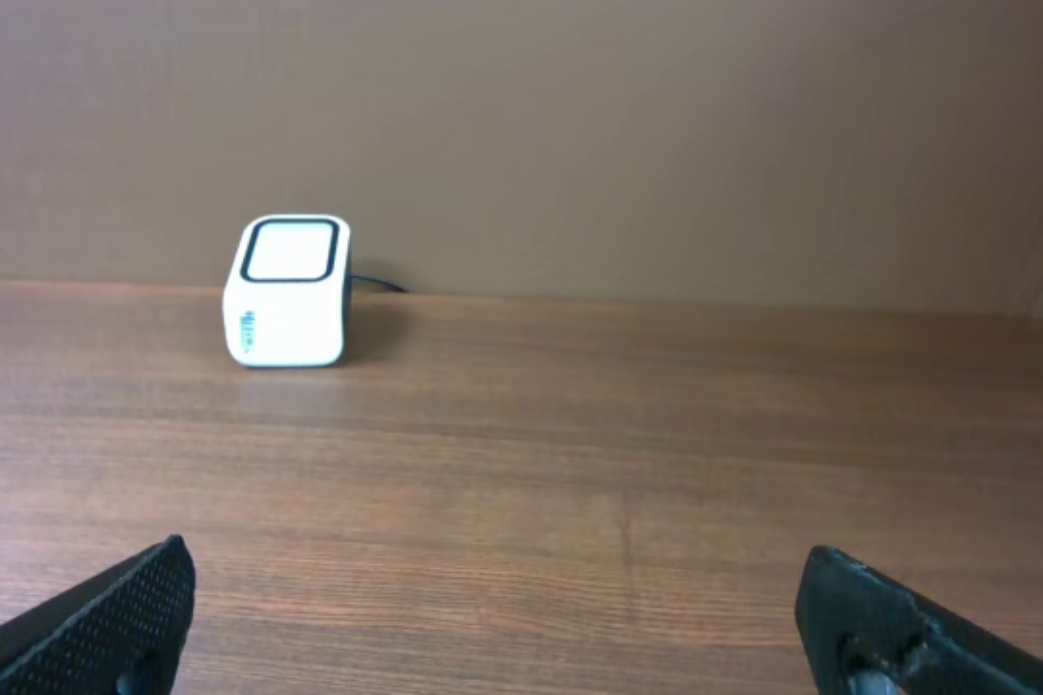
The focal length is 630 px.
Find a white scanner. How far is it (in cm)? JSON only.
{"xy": [290, 280], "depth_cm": 48.5}
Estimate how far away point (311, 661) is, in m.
0.27
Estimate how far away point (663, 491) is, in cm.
37.8
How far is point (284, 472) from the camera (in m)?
0.38
